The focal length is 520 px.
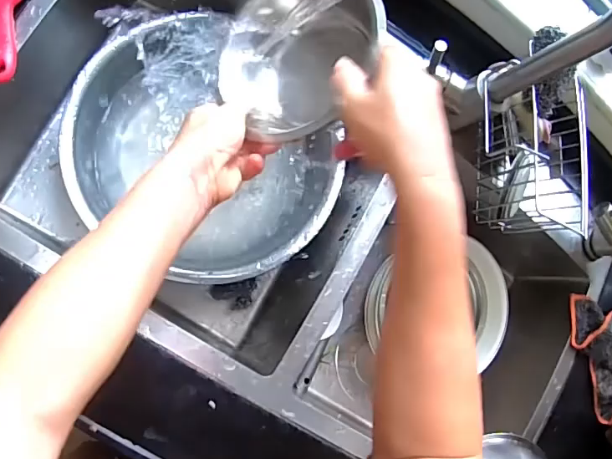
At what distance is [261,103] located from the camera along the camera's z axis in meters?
0.463

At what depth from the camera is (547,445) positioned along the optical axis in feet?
1.910

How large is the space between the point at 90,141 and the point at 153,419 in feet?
1.201

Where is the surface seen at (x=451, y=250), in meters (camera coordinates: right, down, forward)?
(0.096, 0.012, 0.331)

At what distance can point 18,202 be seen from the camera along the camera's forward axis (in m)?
0.612

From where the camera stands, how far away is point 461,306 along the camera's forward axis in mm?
340

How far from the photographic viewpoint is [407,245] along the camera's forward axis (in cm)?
33.4

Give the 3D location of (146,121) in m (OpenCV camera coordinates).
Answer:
(-0.208, -0.150, 0.661)

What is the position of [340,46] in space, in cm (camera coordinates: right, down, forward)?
(4.0, -18.0, 48.9)

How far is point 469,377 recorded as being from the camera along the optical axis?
1.120ft

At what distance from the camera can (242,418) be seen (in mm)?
482

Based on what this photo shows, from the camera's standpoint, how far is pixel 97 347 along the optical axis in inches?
11.31

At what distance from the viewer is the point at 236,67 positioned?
47.2cm
